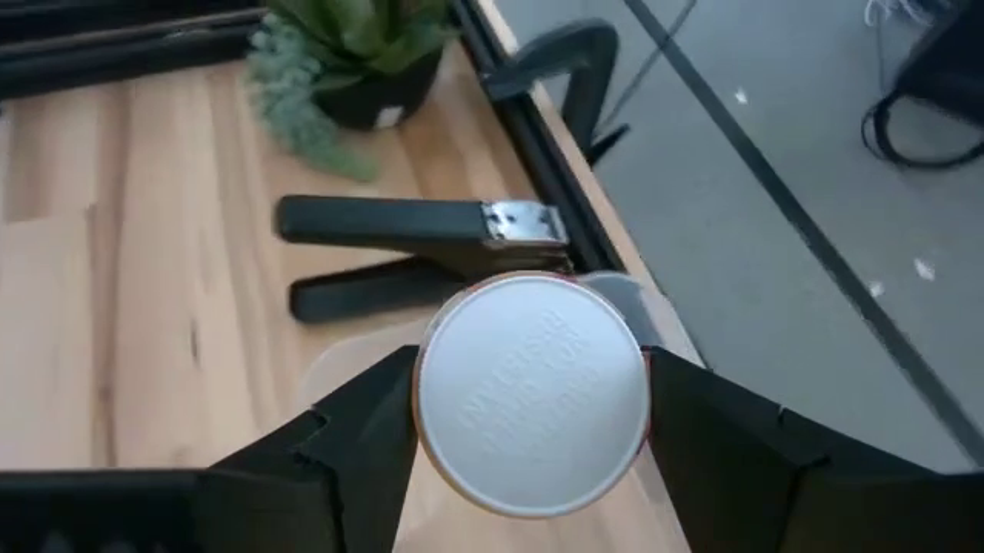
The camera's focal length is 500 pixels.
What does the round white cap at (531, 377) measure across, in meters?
My estimate is 0.044 m.
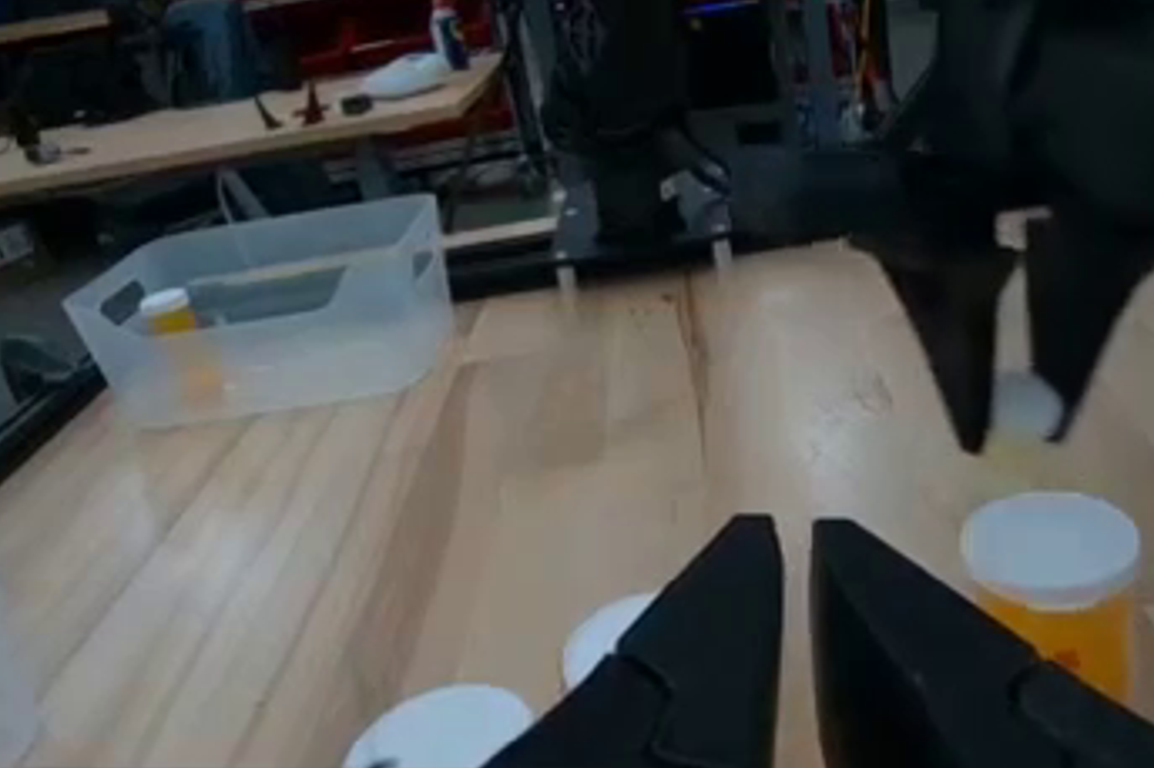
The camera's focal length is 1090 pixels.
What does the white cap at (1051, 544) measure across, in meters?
My estimate is 0.044 m.
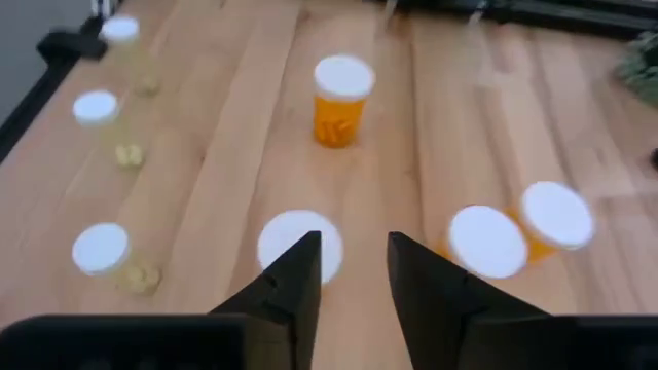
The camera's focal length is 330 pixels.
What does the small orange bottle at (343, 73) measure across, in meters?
My estimate is 0.038 m.
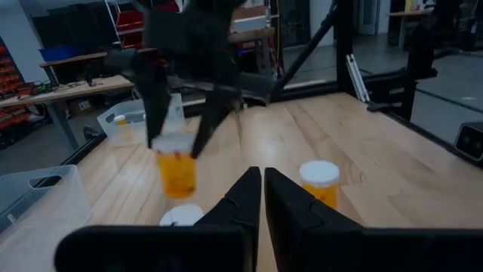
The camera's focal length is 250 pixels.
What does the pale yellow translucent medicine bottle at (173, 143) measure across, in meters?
My estimate is 0.040 m.
